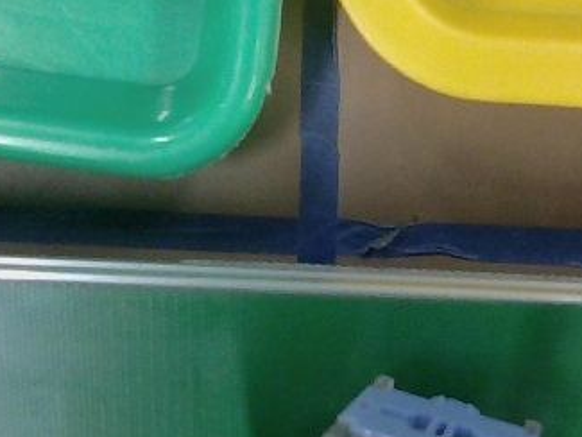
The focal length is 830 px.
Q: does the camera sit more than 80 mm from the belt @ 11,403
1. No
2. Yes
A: 2.
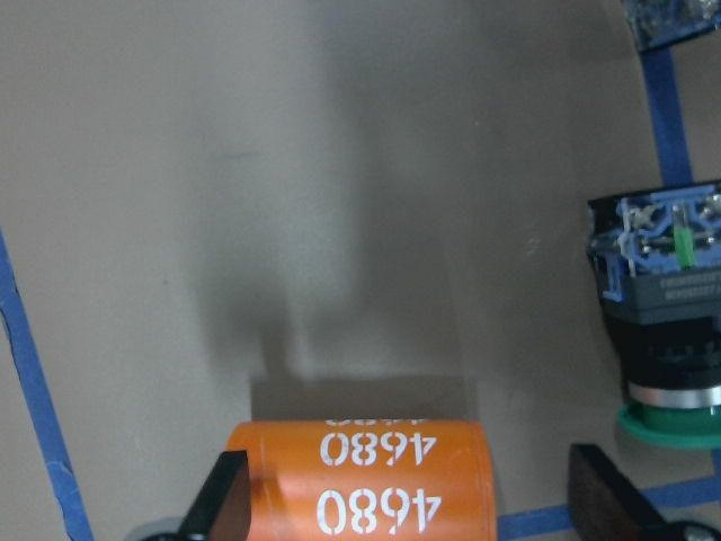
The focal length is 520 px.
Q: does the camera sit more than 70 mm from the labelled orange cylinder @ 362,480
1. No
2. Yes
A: 2.
